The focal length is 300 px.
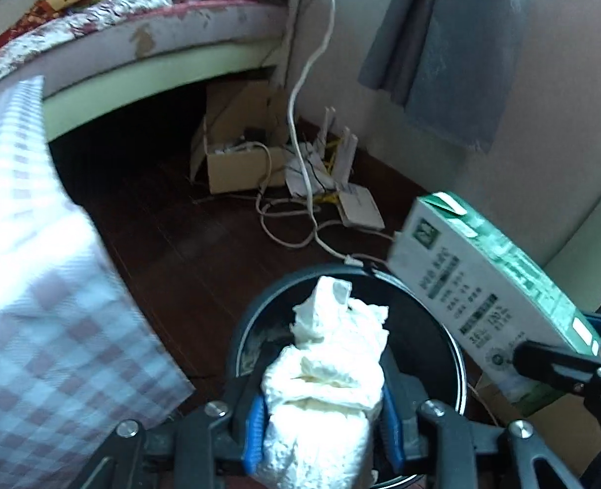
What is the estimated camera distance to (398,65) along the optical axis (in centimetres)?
50.1

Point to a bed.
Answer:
[160,13]

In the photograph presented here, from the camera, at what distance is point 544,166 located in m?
0.486

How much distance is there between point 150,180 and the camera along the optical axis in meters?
0.783

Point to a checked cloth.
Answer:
(12, 285)

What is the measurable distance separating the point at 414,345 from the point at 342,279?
4.75 inches

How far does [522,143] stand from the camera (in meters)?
0.506

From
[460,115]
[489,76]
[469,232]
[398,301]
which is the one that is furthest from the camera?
[460,115]

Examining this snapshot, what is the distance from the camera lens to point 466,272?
0.131m

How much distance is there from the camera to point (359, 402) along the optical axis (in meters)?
0.079

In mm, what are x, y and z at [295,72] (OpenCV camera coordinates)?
(-26, -555, 865)

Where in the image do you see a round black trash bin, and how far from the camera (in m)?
(451, 364), 0.269 m

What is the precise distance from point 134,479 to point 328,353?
68mm

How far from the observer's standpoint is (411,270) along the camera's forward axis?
0.531 feet

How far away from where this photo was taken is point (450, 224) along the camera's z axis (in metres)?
0.136

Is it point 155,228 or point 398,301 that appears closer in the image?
point 398,301

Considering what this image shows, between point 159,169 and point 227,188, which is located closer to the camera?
point 227,188

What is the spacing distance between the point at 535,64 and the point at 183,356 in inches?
35.16

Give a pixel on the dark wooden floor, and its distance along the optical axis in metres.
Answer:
[145,196], 0.737 metres

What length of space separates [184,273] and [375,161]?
1.937 ft

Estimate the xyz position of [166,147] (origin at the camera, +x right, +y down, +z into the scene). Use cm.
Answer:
(-44.5, -32.8, 90.0)
